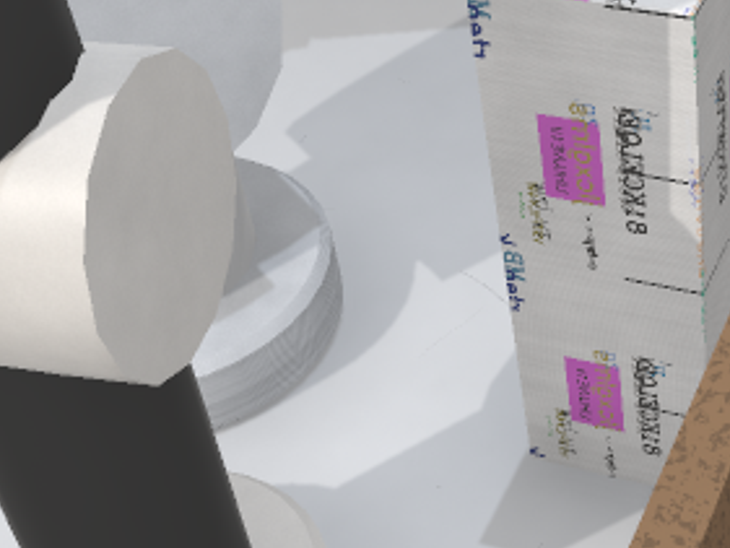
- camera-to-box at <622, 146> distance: 20.2 in.
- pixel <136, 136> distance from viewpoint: 16.9 in.
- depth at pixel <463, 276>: 28.1 in.
